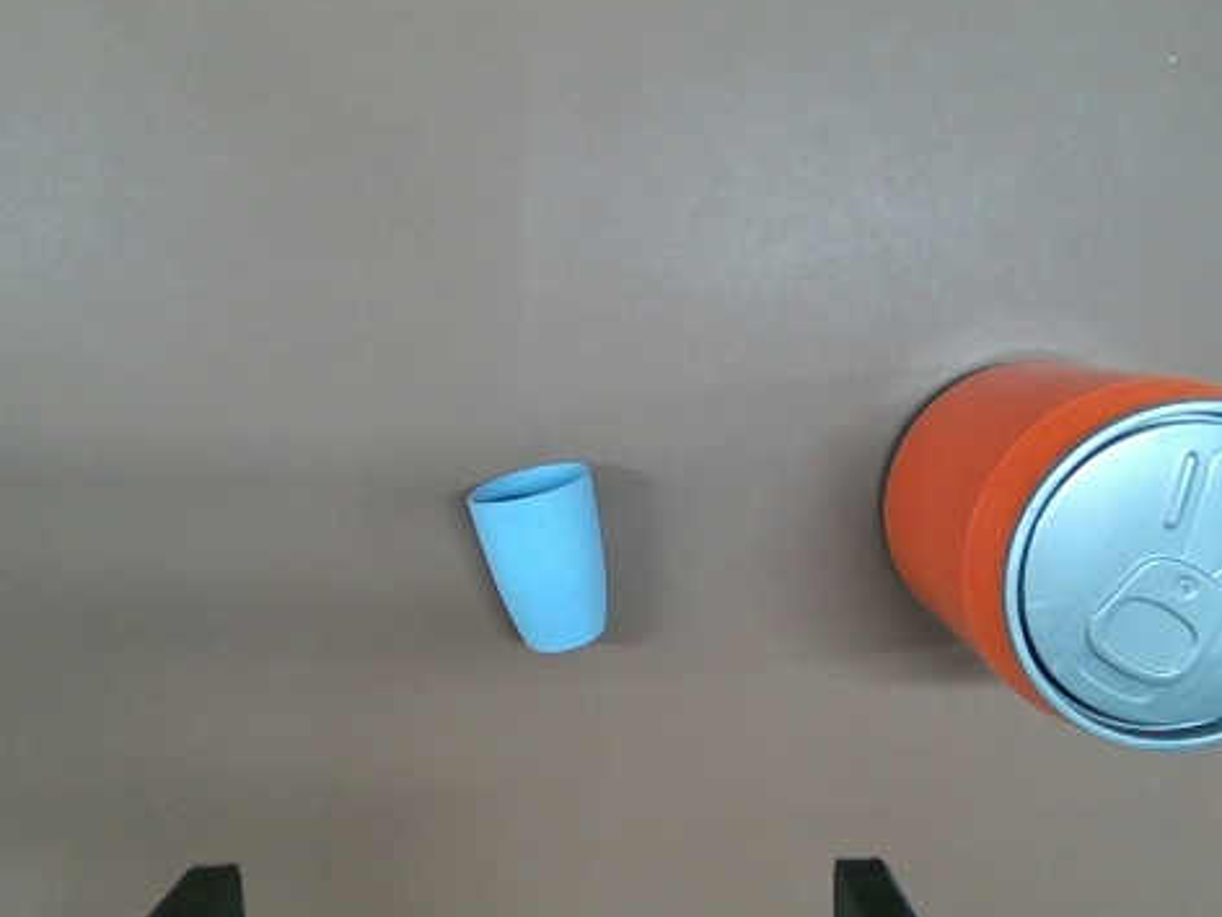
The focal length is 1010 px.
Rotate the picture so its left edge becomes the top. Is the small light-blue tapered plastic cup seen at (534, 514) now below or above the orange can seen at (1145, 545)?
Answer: above
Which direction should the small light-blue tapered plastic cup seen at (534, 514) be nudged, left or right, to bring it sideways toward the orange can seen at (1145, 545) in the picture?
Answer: right
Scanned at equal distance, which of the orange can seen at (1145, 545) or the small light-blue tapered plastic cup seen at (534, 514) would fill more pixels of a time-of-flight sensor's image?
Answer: the orange can
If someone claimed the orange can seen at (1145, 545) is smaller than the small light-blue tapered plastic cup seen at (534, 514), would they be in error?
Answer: yes
